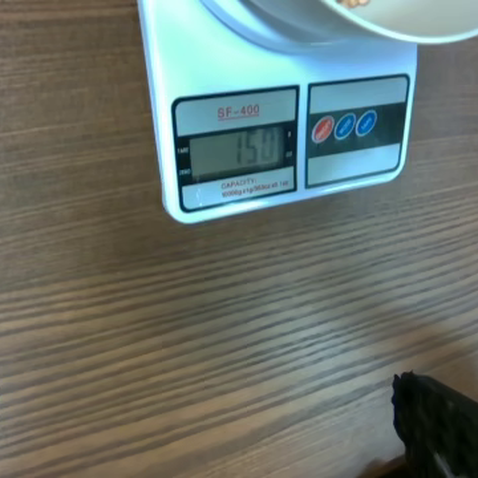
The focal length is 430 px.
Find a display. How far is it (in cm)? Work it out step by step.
Position in the image: (244, 150)
Endpoints: (235, 132), (240, 170)
Size in the image = sqrt((240 - 235)^2 + (170 - 132)^2) = 38 px
True size: about 1.9 cm
Distance = focal length * true size / size in the image = 430 * 1.9 / 38 = 21.5 cm
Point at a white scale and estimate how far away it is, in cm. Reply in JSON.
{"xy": [282, 100], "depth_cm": 21.3}
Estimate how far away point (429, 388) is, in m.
0.09
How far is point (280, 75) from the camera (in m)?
0.21
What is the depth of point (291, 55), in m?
0.21
